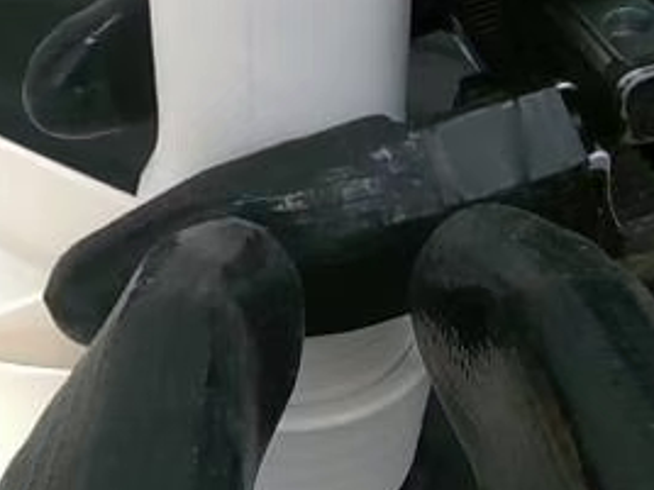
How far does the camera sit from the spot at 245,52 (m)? 0.125 meters.
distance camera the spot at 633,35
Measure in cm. About 12.4 centimeters.
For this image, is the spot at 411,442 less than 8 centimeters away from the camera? Nope
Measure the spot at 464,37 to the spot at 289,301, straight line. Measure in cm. Estimated: 7.1 centimeters.
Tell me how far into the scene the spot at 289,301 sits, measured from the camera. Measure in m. The camera is 0.098 meters from the spot at 289,301.
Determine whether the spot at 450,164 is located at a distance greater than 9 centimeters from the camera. Yep
